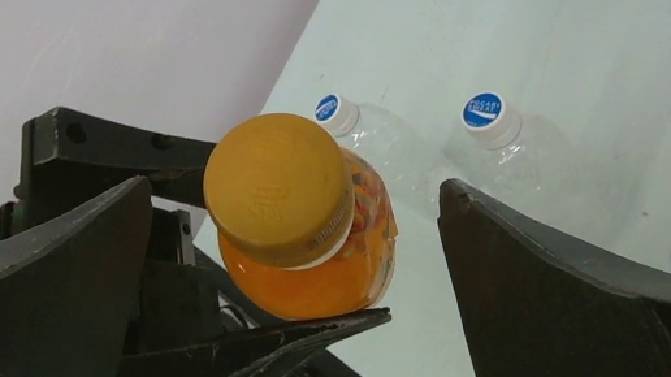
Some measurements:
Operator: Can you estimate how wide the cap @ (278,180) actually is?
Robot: approximately 4 cm
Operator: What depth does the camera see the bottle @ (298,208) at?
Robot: approximately 13 cm
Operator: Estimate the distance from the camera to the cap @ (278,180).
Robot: approximately 13 cm
